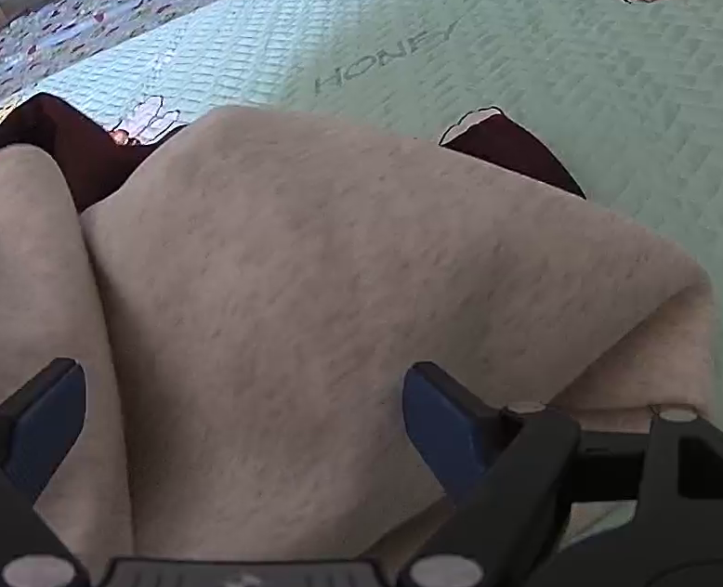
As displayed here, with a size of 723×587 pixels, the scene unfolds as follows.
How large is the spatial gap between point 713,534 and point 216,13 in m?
0.913

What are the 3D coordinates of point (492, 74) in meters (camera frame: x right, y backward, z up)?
(0.093, -0.453, 0.147)

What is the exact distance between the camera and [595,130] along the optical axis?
0.365 metres

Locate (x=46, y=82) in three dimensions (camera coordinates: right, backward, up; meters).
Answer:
(-0.476, -0.938, 0.318)

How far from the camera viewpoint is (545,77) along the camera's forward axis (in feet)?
1.393

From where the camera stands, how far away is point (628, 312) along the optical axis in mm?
180

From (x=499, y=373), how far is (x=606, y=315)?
34 millimetres

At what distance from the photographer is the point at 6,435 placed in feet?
0.297

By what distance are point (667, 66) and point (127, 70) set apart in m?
0.677

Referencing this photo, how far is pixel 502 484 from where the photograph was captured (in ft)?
0.255

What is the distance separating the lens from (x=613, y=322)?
0.179 metres

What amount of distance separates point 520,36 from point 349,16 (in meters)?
0.228

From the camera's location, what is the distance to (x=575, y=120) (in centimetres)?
37.7

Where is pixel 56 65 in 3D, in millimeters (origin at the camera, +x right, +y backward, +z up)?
(-510, -1039, 381)

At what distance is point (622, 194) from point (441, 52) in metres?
0.240

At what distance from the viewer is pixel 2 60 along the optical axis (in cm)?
129.0

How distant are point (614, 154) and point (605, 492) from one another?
290 millimetres

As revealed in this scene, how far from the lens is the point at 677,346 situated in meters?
0.191
